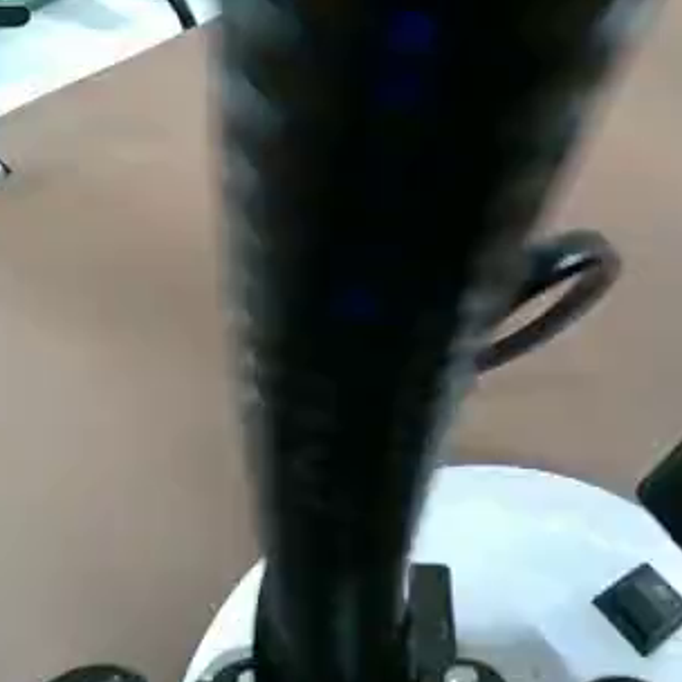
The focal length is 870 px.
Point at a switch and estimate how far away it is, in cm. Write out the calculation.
Position in the image: (642, 609)
Endpoints: (618, 579), (670, 635)
Size in pixels = √((670 - 618)² + (635 - 579)²) = 76 px
Physical size ≈ 1.6 cm
Distance from the camera = focal length · physical size / size in pixels = 870 · 1.6 / 76 = 18.3 cm
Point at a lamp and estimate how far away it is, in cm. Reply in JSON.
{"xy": [503, 553], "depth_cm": 20.8}
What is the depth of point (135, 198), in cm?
29.6
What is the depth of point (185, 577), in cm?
21.2
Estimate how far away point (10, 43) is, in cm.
35.4
